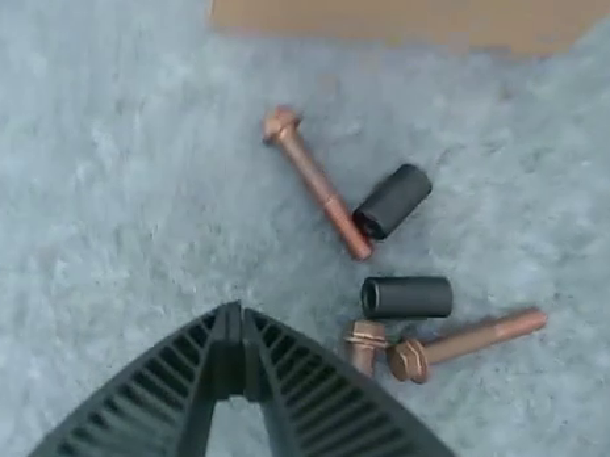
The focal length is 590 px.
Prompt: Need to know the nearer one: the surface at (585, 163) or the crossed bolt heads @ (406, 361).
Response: The crossed bolt heads @ (406, 361), it seems.

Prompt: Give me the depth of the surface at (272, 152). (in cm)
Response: 26.6 cm, roughly.

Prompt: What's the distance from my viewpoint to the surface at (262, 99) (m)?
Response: That's 0.272 m.

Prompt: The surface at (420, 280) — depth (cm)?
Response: I'd estimate 25.0 cm.

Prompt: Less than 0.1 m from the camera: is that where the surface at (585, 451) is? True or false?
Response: false

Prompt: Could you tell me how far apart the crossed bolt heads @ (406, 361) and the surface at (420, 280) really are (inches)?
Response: Close to 1.3 in.

